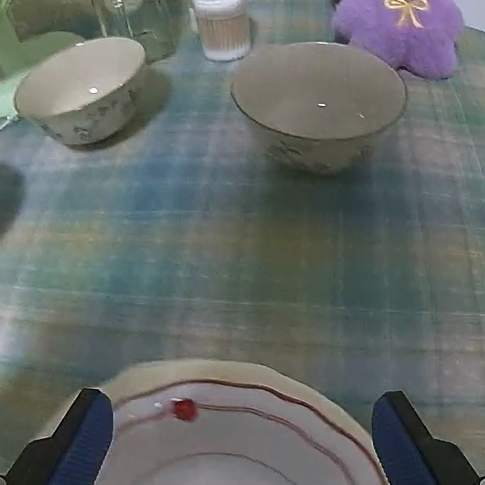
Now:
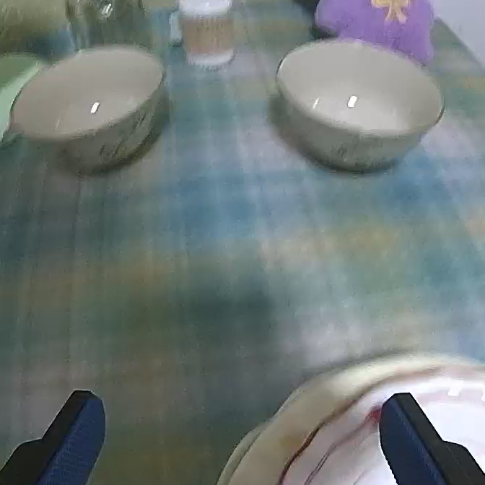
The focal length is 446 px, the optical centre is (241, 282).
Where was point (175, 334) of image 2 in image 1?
[88, 297]
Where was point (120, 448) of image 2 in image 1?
[17, 380]
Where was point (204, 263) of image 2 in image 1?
[134, 241]
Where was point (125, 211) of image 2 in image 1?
[93, 185]
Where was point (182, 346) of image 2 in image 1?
[90, 308]
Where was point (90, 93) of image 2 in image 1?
[89, 78]
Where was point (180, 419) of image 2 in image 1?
[65, 369]
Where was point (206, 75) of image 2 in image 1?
[214, 67]
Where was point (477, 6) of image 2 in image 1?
out of view
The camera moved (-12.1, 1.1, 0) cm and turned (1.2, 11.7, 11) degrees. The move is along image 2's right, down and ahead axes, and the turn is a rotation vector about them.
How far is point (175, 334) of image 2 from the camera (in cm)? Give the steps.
Same point in image 1: (88, 297)
Lens distortion: too large to triangulate
Estimated depth ≈ 27.5 cm
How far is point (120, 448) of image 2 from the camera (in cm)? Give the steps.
Same point in image 1: (17, 380)
Lens distortion: too large to triangulate
Estimated depth ≈ 23.8 cm
